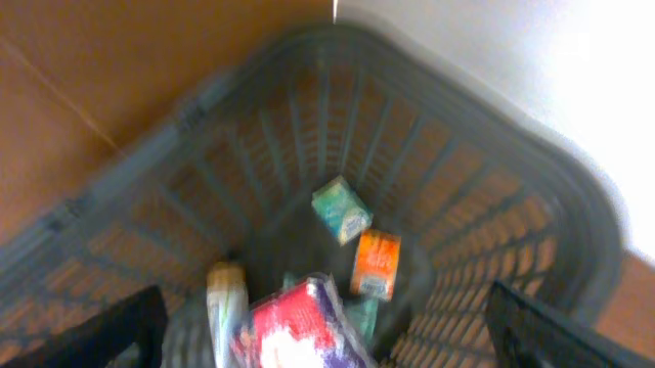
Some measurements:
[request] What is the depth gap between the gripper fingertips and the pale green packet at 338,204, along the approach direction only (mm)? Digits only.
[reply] 325
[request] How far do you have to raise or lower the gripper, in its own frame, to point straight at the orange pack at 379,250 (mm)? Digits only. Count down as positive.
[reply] 199
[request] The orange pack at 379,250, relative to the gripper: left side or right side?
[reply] right
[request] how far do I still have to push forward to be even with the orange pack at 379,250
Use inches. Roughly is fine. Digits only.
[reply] 11
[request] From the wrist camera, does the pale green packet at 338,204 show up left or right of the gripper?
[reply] right
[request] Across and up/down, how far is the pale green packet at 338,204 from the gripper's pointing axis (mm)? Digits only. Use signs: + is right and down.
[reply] (13, 153)
